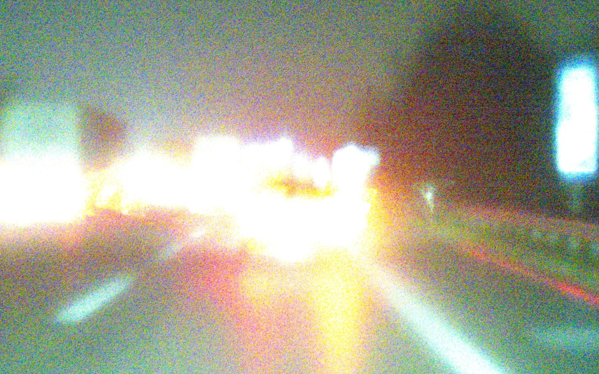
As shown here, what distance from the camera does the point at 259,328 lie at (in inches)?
568

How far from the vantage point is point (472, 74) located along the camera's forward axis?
105ft

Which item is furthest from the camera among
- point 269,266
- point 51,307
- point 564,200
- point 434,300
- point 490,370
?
point 564,200

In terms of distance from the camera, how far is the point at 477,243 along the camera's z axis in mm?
32209

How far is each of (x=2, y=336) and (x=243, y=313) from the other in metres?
3.57

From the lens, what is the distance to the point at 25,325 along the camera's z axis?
580 inches

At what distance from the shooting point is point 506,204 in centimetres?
3208

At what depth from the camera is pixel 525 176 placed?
32.1 m

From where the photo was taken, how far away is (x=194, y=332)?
13815 millimetres

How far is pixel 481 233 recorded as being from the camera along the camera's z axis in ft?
106

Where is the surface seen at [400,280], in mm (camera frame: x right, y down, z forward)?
(1435, 1325, 20704)

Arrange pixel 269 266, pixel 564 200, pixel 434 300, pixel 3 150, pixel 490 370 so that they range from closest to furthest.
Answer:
1. pixel 490 370
2. pixel 434 300
3. pixel 269 266
4. pixel 564 200
5. pixel 3 150

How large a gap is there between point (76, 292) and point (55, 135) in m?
29.5

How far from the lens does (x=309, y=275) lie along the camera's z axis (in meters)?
22.5

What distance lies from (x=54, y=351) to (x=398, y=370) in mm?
3062

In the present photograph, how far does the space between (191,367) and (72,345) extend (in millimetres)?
1766

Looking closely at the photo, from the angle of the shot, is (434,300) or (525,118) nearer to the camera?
(434,300)

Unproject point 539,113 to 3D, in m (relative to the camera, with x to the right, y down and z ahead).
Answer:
(5.29, -1.62, 32.03)

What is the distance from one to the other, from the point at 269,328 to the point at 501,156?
1850cm

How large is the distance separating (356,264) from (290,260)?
1.04 metres

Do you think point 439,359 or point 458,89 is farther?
point 458,89

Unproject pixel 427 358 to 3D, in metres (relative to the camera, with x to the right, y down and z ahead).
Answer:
(1.08, 1.43, 12.26)

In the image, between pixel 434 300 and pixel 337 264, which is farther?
pixel 337 264
